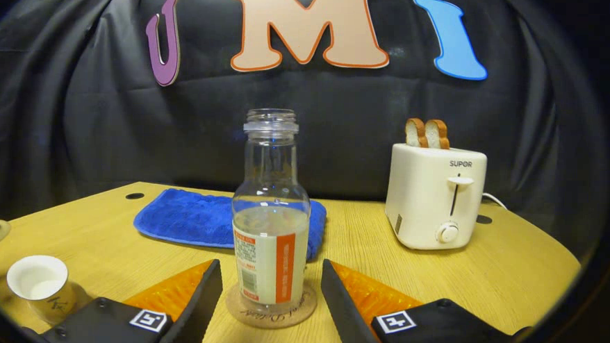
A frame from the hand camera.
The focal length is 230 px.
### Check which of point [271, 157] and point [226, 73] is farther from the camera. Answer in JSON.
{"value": "point [226, 73]"}

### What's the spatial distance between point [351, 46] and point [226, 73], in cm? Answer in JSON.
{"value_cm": 31.4}

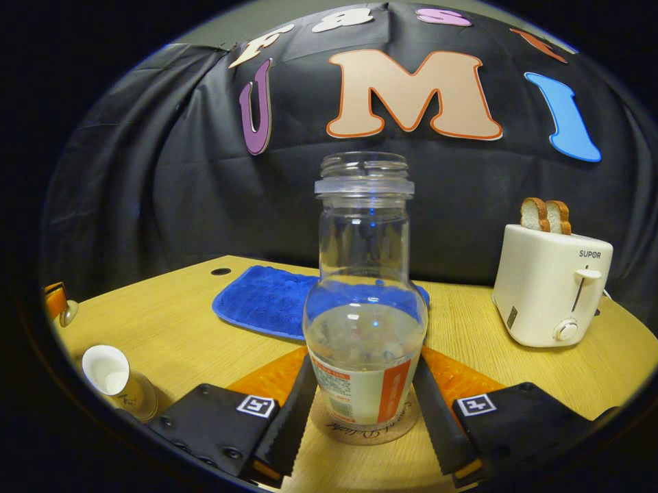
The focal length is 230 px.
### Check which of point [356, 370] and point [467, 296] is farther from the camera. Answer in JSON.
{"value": "point [467, 296]"}

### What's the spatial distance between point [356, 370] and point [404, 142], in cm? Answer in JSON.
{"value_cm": 44.3}

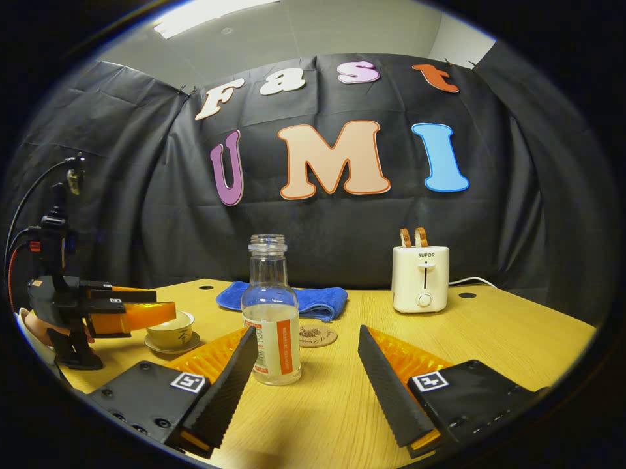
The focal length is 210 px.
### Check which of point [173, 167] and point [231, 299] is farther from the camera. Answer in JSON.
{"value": "point [173, 167]"}

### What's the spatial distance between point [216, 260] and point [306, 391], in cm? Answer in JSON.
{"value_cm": 76.7}

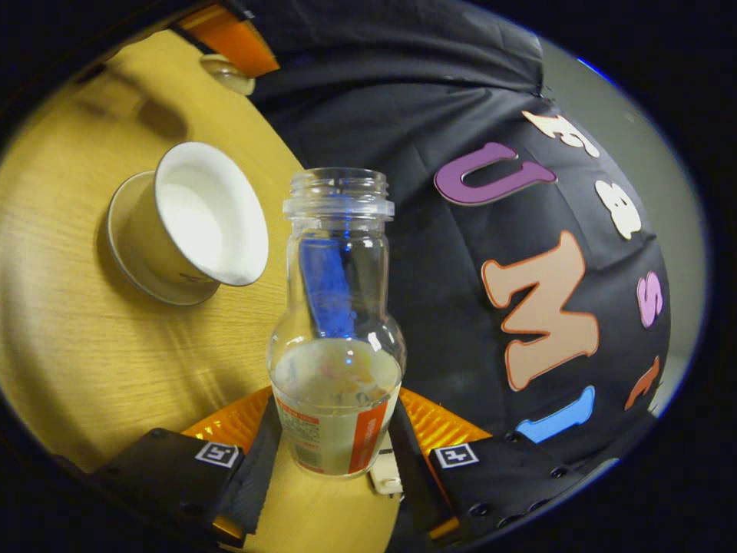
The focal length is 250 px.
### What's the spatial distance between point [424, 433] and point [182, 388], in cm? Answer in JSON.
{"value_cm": 14.1}

